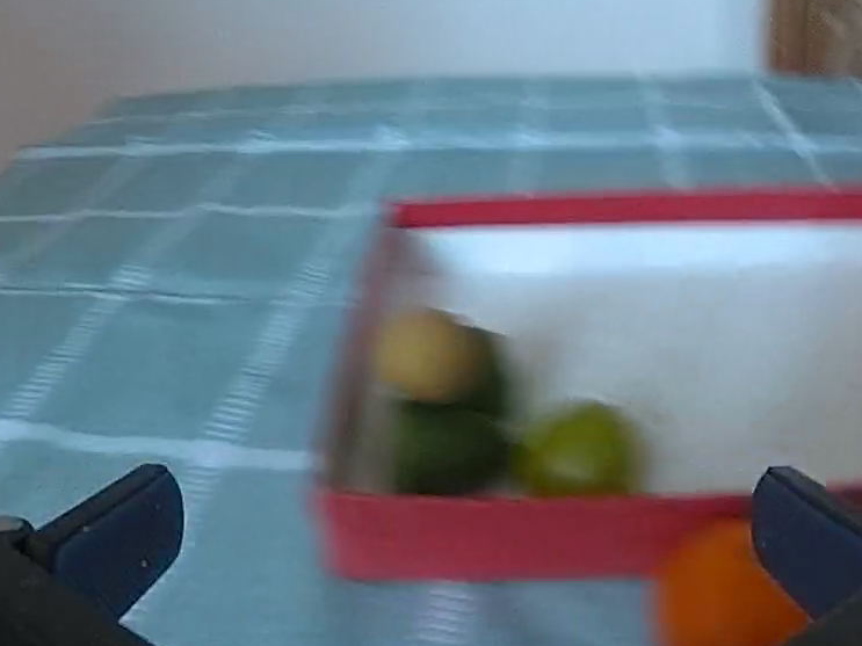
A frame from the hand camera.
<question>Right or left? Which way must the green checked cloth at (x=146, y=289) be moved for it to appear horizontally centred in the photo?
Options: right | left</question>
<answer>right</answer>
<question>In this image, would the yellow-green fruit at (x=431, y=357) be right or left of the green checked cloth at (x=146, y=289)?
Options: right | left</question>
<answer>right</answer>
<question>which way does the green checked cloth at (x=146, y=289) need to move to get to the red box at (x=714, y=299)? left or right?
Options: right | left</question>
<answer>right</answer>
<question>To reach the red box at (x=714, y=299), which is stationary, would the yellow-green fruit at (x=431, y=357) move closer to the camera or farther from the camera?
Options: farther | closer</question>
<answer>farther</answer>
